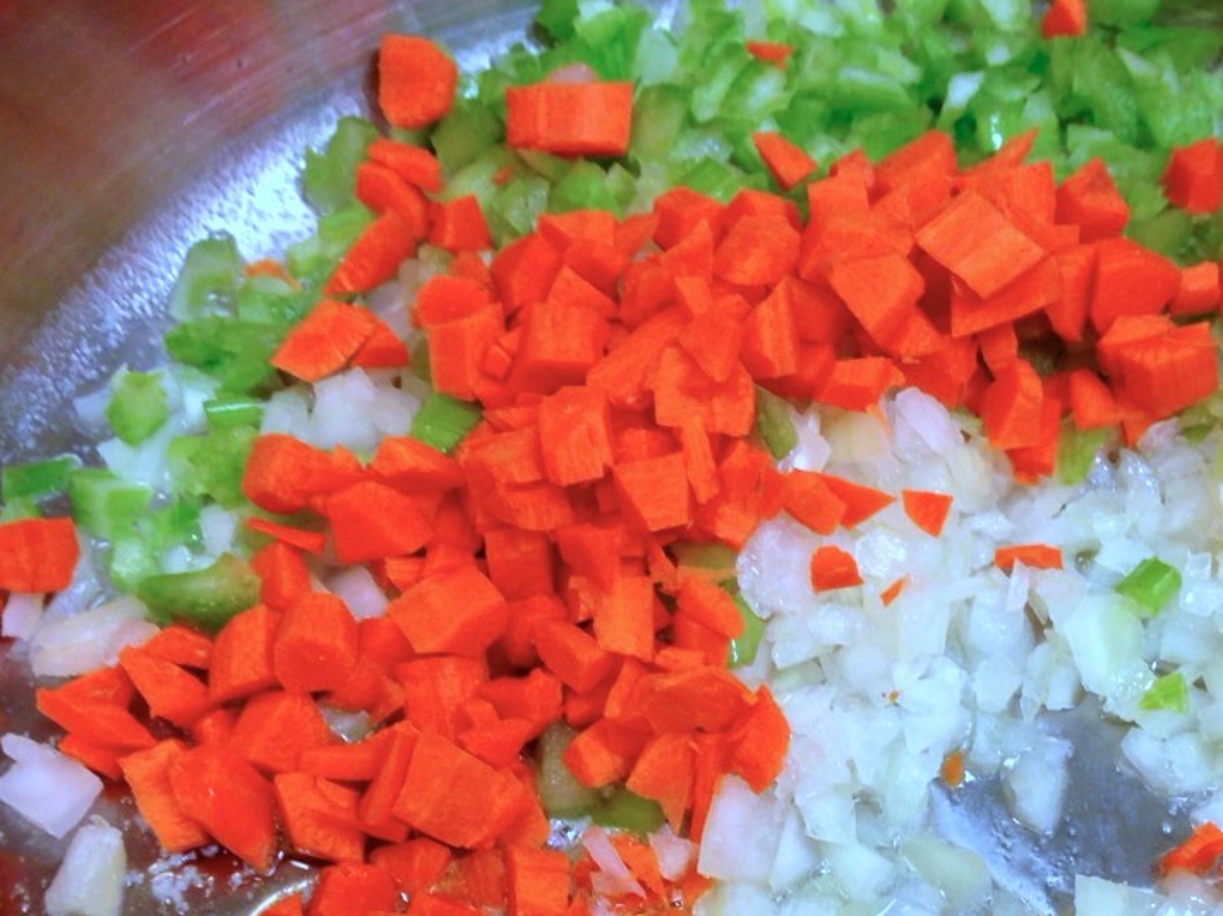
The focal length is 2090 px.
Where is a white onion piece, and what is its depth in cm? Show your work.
Location: (86, 637)
Edge pixels: (30, 661), (144, 616)
Size in pixels = sqrt((144 - 30)^2 + (661 - 616)^2) = 123 px
Actual size ≈ 1.7 cm
Distance from the camera = focal length * actual size / size in pixels = 2090 * 1.7 / 123 = 28.9 cm
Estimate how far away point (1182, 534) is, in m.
0.293
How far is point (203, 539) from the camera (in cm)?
29.0
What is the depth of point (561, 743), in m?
0.277
